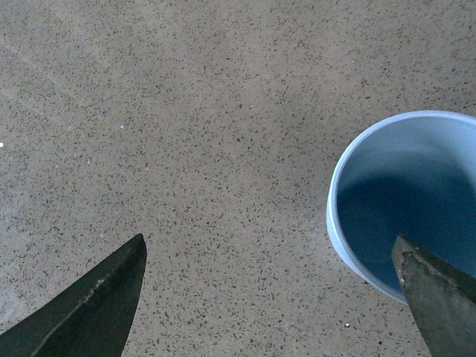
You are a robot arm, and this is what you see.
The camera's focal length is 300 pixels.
left-right and up-down from the tool axis to the cup = right by 3 inches, up by 0 inches
the cup depth along approach from the gripper tips = 2 inches
